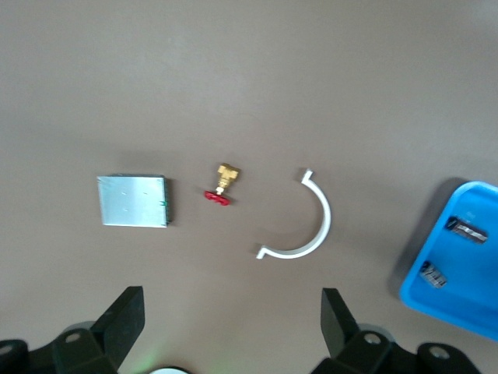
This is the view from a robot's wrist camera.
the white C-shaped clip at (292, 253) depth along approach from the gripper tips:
42cm
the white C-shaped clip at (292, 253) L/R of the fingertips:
right
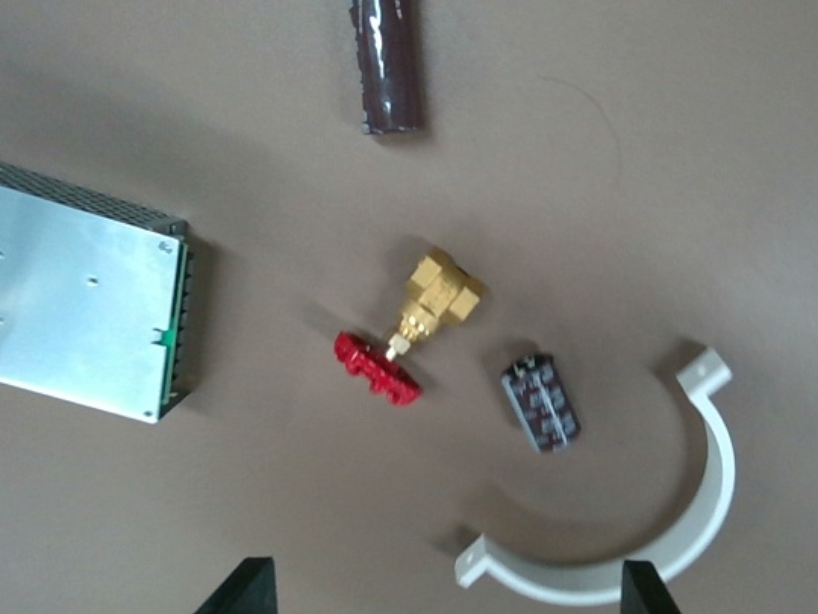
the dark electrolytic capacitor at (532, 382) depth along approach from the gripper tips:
14cm
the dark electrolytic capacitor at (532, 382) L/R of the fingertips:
right
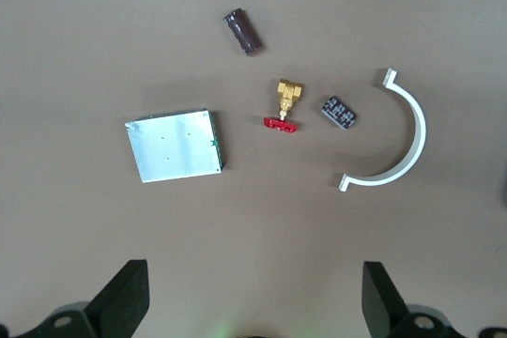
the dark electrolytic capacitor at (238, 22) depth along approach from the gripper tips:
36cm
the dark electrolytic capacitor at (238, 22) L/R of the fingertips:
left
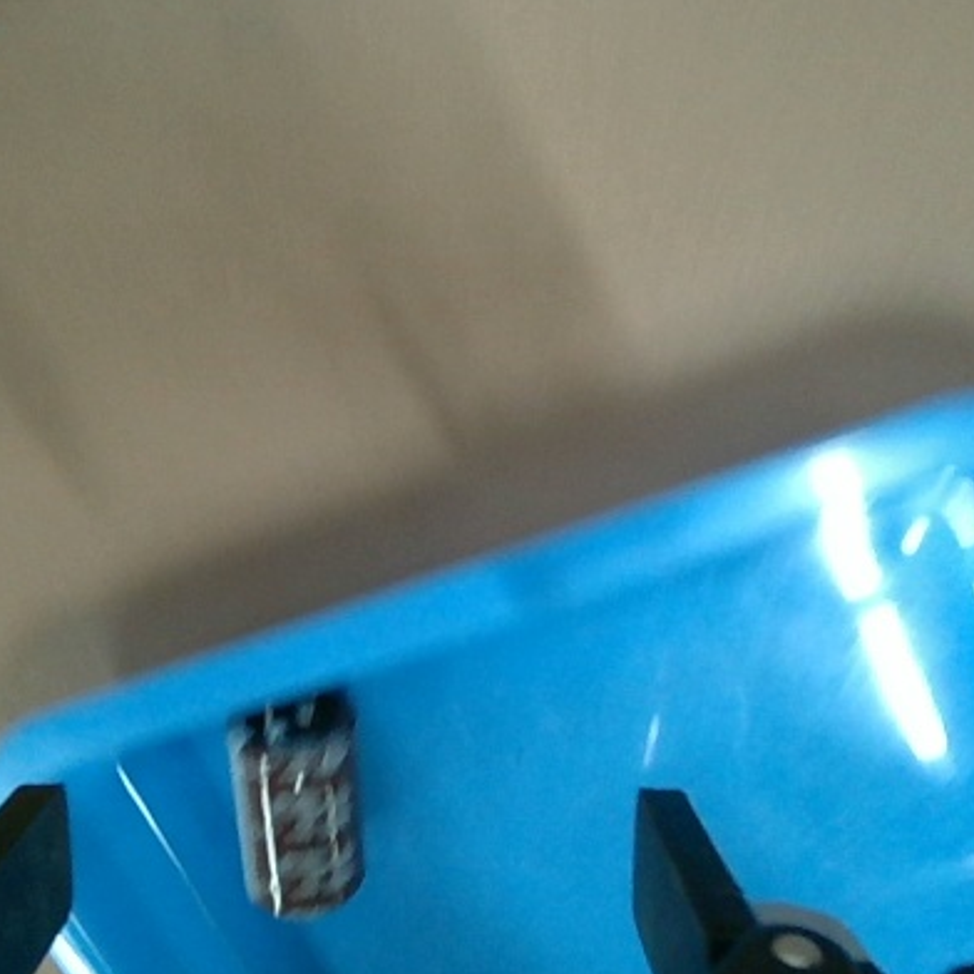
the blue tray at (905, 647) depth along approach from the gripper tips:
5cm
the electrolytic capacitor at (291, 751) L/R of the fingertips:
left
